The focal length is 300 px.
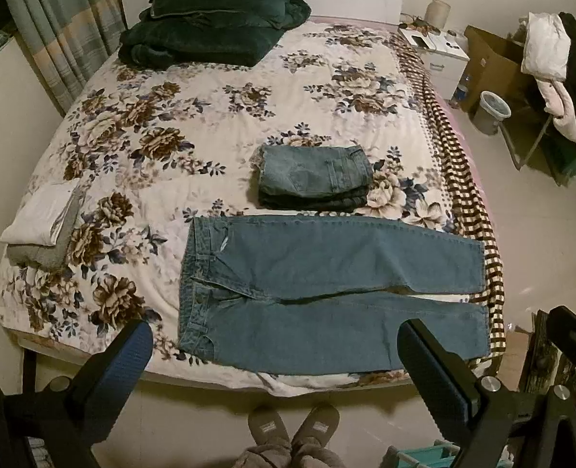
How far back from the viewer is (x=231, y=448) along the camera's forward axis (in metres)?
0.90

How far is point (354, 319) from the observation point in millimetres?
686

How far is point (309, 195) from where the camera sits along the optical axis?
0.75 m

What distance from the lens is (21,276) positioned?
660 mm

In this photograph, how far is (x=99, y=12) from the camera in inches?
43.84

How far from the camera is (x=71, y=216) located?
73.2 centimetres

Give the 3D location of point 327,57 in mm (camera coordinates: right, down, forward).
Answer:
(191, -810, 1176)

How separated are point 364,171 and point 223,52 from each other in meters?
0.85

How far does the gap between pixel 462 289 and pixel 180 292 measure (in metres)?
0.75

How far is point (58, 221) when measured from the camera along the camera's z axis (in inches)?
26.72

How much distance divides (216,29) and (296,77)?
458mm

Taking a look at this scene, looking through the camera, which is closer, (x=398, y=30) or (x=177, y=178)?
(x=177, y=178)

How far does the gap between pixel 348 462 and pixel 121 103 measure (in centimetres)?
171.9

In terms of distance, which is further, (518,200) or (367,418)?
(518,200)

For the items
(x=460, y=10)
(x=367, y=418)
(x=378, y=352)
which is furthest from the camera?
(x=460, y=10)

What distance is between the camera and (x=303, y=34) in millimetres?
1289

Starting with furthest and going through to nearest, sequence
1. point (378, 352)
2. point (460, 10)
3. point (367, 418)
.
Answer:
point (460, 10), point (367, 418), point (378, 352)

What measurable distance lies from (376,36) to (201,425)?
204.8 cm

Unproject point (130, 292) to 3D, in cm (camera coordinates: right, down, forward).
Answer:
(-41.3, 15.6, 68.6)

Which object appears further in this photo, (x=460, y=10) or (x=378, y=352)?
(x=460, y=10)

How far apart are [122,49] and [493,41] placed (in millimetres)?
2497

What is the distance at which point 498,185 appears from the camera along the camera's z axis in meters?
1.51

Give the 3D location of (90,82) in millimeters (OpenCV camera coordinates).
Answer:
(-990, -772, 1102)
